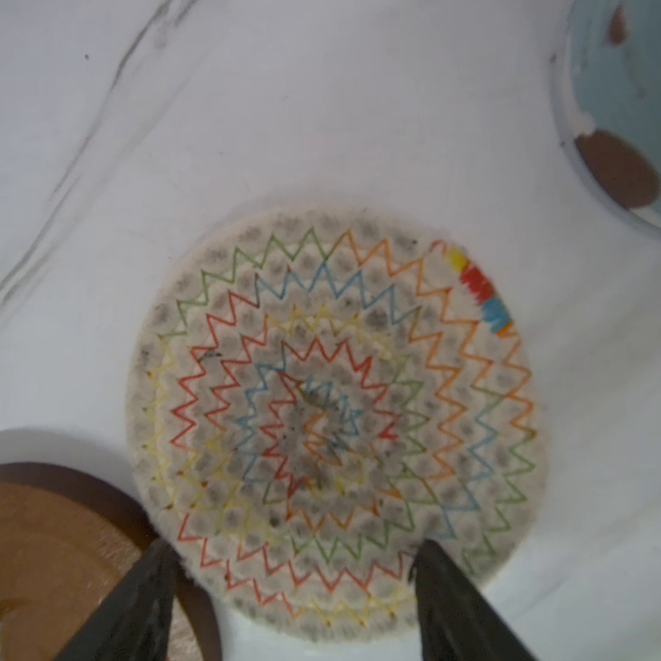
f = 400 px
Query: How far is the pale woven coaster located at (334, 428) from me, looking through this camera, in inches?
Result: Approximately 3.9 in.
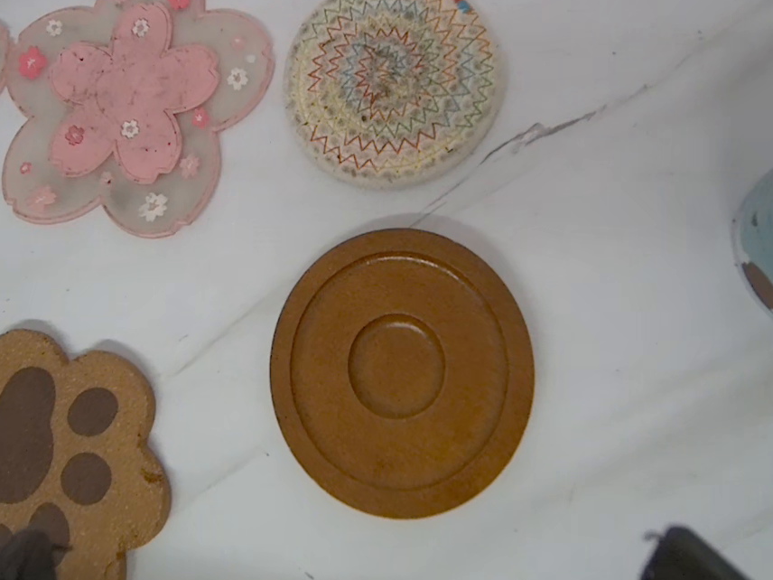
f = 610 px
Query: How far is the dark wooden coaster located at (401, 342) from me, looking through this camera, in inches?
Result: Approximately 10.0 in.
